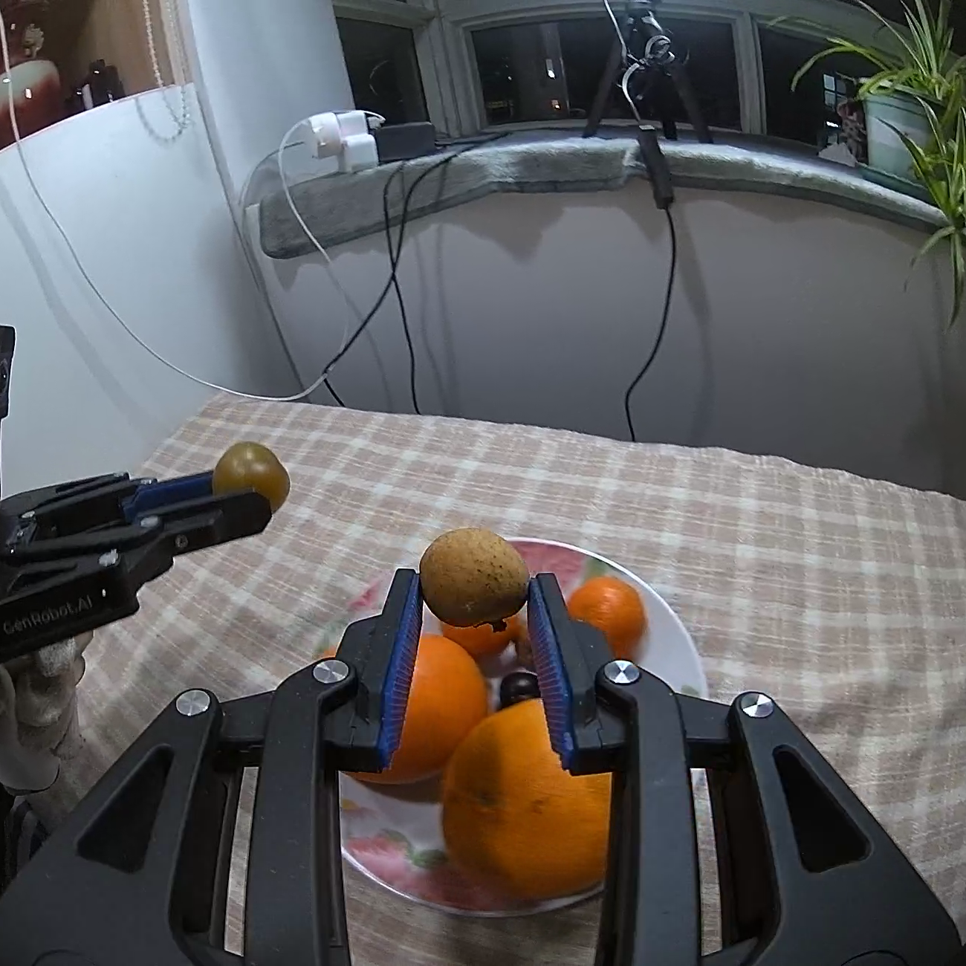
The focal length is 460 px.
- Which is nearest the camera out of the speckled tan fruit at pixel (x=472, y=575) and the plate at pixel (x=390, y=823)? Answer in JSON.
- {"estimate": "speckled tan fruit"}
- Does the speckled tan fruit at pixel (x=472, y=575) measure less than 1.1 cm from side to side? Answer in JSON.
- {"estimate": false}
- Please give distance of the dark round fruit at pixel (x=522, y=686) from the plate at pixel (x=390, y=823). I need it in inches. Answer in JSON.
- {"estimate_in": 3.3}
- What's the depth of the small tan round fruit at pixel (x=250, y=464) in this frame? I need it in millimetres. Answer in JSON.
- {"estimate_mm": 165}
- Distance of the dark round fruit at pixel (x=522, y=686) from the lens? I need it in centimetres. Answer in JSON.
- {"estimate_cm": 17.9}
